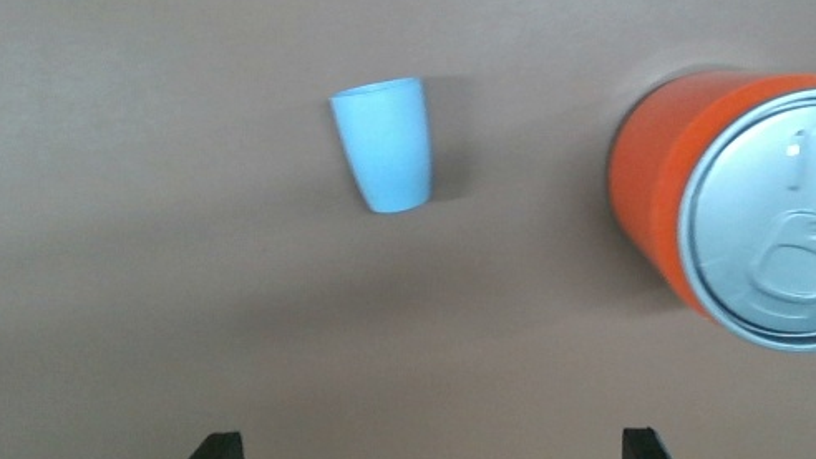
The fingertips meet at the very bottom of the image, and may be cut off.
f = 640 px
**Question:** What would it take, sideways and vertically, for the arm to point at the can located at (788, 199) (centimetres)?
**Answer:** 20.7 cm to the right, then 3.6 cm up

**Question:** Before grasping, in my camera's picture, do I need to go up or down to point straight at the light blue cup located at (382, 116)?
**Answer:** up

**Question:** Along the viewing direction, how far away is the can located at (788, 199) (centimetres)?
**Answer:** 39.8 cm

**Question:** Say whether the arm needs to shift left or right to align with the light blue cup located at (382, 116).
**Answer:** left

